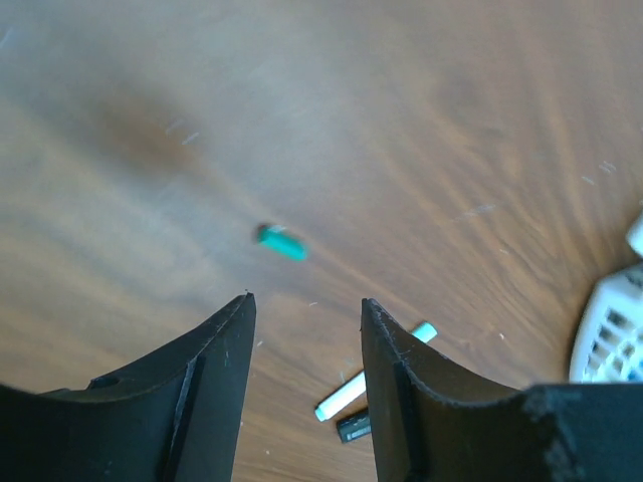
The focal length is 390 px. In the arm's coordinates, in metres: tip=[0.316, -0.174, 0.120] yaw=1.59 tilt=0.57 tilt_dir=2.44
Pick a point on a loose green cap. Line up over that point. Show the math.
Loose green cap: at (280, 242)
Going straight down, the gripper lands at: (245, 219)
Error right in the picture ≈ 0.019 m
Error up in the picture ≈ -0.014 m
Picture right, in the arm's axes = (cos(yaw), sin(yaw)) = (cos(1.59), sin(1.59)) = (-0.019, 1.000)
Picture up, in the arm's axes = (-sin(yaw), cos(yaw)) = (-1.000, -0.019)
Move = error right × picture right + error up × picture up = 0.019 × (-0.019, 1.000) + (-0.014) × (-1.000, -0.019) = (0.014, 0.019) m
Target = tip + move = (0.316, -0.174) + (0.014, 0.019) = (0.330, -0.155) m
Length of the move = √(0.014² + 0.019²) = 0.024 m
Lined up to begin with (within 0.02 m)? 0.024 ≥ 0.02, so no
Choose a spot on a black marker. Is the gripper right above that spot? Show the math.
Black marker: at (354, 426)
Going straight down, the gripper lands at: (245, 219)
Error right in the picture ≈ 0.080 m
Error up in the picture ≈ -0.207 m
Picture right, in the arm's axes = (cos(yaw), sin(yaw)) = (cos(1.59), sin(1.59)) = (-0.019, 1.000)
Picture up, in the arm's axes = (-sin(yaw), cos(yaw)) = (-1.000, -0.019)
Move = error right × picture right + error up × picture up = 0.080 × (-0.019, 1.000) + (-0.207) × (-1.000, -0.019) = (0.205, 0.084) m
Target = tip + move = (0.316, -0.174) + (0.205, 0.084) = (0.521, -0.090) m
Length of the move = √(0.205² + 0.084²) = 0.222 m
Lined up (within 0.02 m)? 0.222 ≥ 0.02, so no
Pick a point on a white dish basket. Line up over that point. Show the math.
White dish basket: at (613, 331)
Going straight down, the gripper lands at: (245, 219)
Error right in the picture ≈ 0.352 m
Error up in the picture ≈ -0.156 m
Picture right, in the arm's axes = (cos(yaw), sin(yaw)) = (cos(1.59), sin(1.59)) = (-0.019, 1.000)
Picture up, in the arm's axes = (-sin(yaw), cos(yaw)) = (-1.000, -0.019)
Move = error right × picture right + error up × picture up = 0.352 × (-0.019, 1.000) + (-0.156) × (-1.000, -0.019) = (0.149, 0.355) m
Target = tip + move = (0.316, -0.174) + (0.149, 0.355) = (0.465, 0.181) m
Length of the move = √(0.149² + 0.355²) = 0.385 m
Lined up to begin with (within 0.02 m)? 0.385 ≥ 0.02, so no
